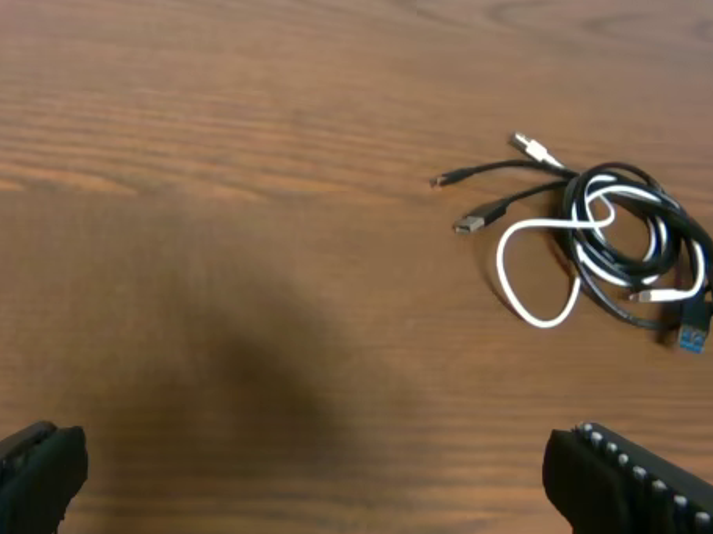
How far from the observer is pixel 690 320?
0.297 meters

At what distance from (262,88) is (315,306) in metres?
0.179

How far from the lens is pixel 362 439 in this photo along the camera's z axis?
0.232 metres

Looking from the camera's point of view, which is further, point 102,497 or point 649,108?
point 649,108

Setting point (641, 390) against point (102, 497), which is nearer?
point (102, 497)

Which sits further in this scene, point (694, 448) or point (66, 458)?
point (694, 448)

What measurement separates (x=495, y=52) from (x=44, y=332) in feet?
1.345

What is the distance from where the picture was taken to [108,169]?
0.946ft

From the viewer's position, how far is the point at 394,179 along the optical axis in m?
0.334

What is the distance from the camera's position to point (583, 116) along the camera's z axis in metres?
0.421

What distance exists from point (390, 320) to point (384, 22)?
29.2 centimetres

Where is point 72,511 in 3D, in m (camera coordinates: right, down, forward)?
(-0.049, 0.042, 0.084)

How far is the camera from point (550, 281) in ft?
1.026

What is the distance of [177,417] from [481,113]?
0.308 m

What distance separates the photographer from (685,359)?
0.302 m

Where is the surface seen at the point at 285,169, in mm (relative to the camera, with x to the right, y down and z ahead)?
(-45, -61, 318)

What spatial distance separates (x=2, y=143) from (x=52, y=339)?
0.452ft

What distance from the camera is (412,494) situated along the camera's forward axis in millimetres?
224

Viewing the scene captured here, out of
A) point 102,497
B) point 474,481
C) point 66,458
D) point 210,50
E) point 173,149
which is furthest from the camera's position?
point 210,50

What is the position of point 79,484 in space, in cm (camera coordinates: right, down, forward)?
(-5.1, 4.0, 8.9)

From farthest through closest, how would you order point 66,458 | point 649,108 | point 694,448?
1. point 649,108
2. point 694,448
3. point 66,458

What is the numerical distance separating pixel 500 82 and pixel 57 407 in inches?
15.34

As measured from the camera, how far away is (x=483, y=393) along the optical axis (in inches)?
10.23
